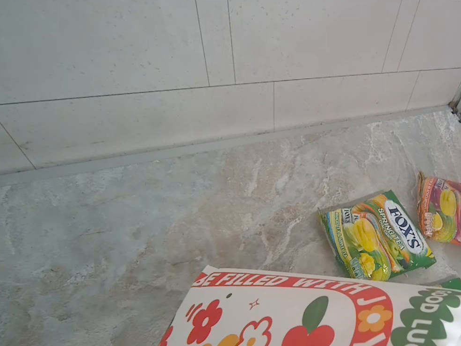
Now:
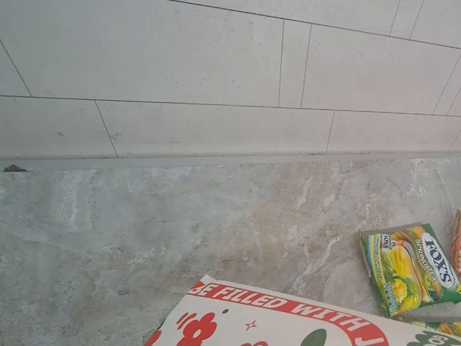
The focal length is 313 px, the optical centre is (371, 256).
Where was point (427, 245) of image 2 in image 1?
[391, 213]
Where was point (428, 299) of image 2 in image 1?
[398, 268]
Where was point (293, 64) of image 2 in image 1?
[215, 34]
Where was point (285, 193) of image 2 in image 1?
[234, 180]
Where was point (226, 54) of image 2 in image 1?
[132, 31]
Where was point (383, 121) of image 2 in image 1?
[330, 87]
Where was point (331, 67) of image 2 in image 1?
[259, 32]
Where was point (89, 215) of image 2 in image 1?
[10, 238]
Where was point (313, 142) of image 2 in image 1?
[258, 120]
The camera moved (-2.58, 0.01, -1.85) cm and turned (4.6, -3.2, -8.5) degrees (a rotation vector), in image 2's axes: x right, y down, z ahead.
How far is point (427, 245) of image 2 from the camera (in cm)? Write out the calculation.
Match in image 1: (391, 213)
Lens distortion: small
Corrected for the turn = (391, 213) rotated by (-4.6, 3.2, 8.5) degrees = (413, 243)
Disparity in x = 413 - 427 = -14 px
Pixels from centre = 413 - 371 = 42 px
Depth = (focal length · move right - pixels from centre · move ahead) / disparity = (313 · (-2.58) - 42 · (-1.85)) / (-14) = (-807.54 - (-77.7)) / (-14) = -729.84 / (-14) = 52.1 cm
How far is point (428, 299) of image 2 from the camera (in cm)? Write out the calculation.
Match in image 1: (398, 268)
Lens distortion: small
Corrected for the turn = (398, 268) rotated by (-4.6, 3.2, 8.5) degrees = (412, 299)
Disparity in x = 412 - 428 = -16 px
Pixels from centre = 412 - 371 = 41 px
Depth = (focal length · move right - pixels from centre · move ahead) / disparity = (313 · (-2.58) - 41 · (-1.85)) / (-16) = (-807.54 - (-75.85)) / (-16) = -731.69 / (-16) = 45.7 cm
